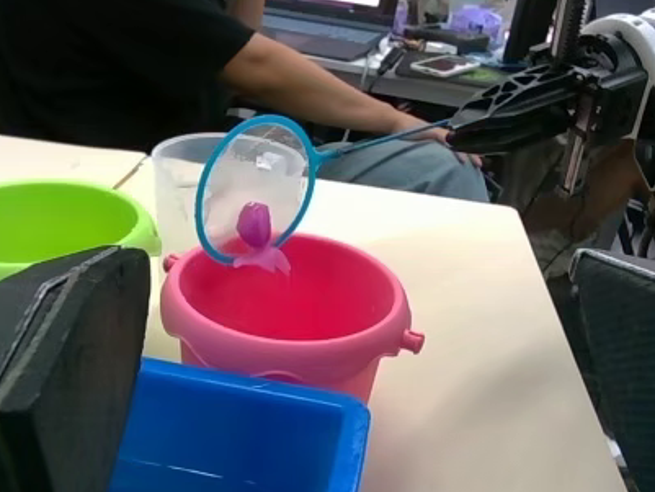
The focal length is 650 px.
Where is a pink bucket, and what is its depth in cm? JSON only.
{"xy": [352, 298], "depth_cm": 34.1}
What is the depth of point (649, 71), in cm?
31.8
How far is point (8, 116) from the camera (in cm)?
89.6
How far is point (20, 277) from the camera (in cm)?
7.5
